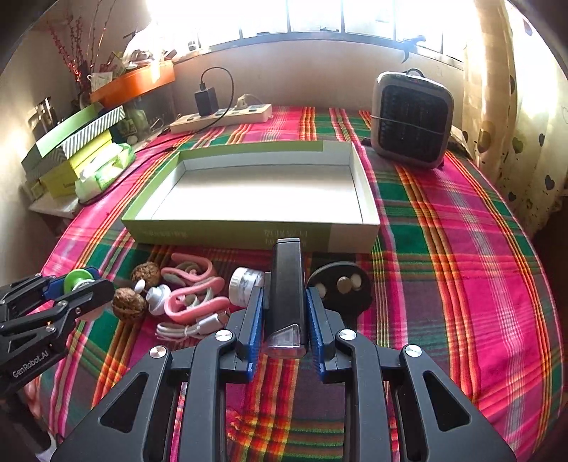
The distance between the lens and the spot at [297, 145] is 252 mm.
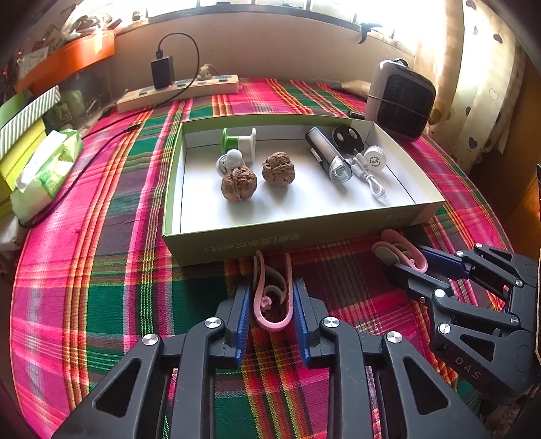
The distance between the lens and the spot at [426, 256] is 131 mm.
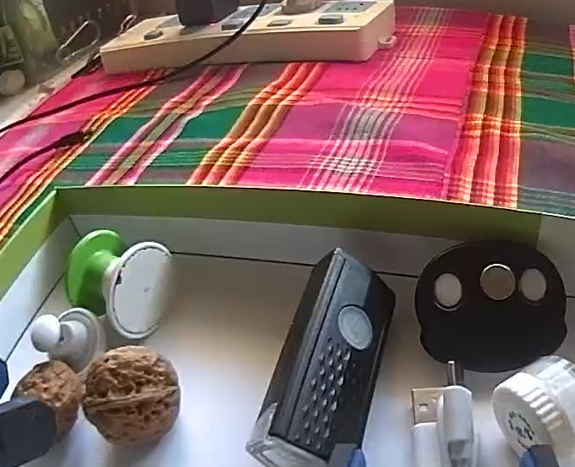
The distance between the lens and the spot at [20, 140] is 384 mm.
